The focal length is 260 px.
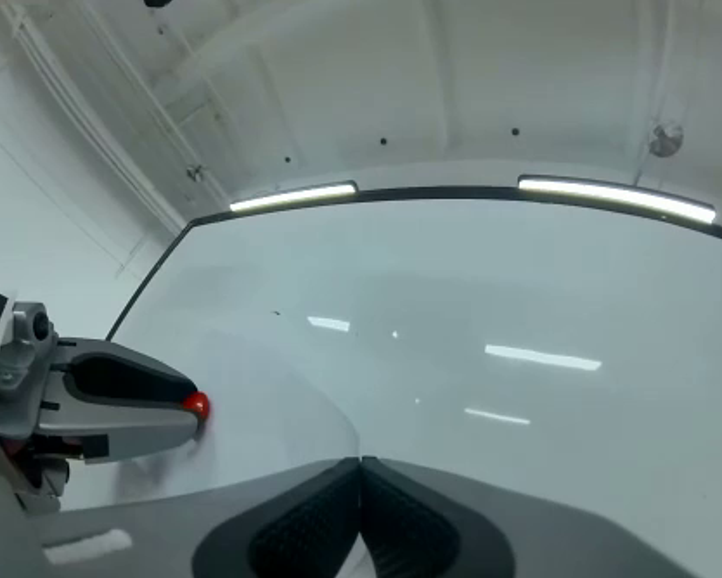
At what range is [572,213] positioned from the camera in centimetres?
18.7

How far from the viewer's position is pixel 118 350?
156 mm

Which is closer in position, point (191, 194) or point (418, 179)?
point (418, 179)

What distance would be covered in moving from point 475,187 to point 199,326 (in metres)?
0.30

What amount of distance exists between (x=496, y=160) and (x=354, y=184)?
1160 millimetres

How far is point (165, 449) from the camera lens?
0.12 m

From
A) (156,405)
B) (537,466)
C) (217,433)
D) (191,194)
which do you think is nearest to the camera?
(537,466)

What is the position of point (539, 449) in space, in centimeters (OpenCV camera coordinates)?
(8.8, 7.5, 9.8)

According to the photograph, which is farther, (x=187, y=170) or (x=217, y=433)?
(x=187, y=170)

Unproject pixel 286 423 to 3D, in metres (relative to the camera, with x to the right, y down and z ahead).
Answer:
(-0.046, 0.082, 0.144)

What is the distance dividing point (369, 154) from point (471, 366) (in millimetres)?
2497

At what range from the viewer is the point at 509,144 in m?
1.83

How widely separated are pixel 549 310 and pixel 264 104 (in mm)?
2878

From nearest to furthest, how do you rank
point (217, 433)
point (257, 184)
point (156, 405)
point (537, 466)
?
point (537, 466) → point (156, 405) → point (217, 433) → point (257, 184)

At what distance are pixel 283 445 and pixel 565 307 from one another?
0.637ft

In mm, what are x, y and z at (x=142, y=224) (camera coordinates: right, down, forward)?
(-2367, -785, 2391)

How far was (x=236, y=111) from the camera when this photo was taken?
7.495ft

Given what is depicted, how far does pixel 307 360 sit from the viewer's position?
0.17 meters

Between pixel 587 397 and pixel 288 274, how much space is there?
9.33 inches

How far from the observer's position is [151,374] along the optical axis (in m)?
0.16

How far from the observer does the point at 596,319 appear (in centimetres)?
12.8

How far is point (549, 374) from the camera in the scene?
0.390ft
